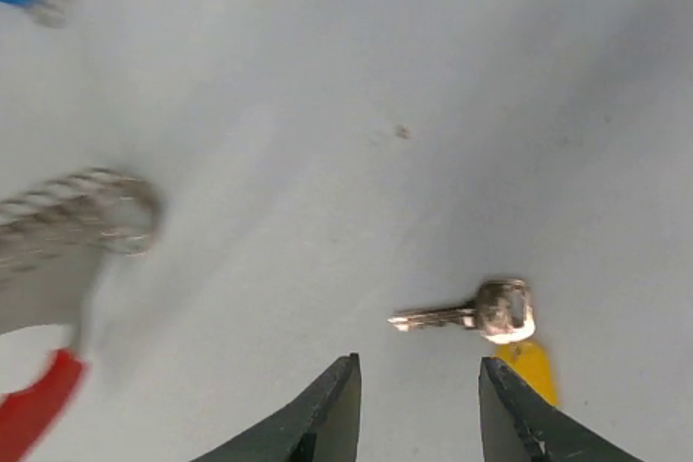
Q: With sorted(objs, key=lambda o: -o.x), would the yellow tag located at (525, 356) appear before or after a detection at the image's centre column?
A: before
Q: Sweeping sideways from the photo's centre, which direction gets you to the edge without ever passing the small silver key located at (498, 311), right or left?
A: left
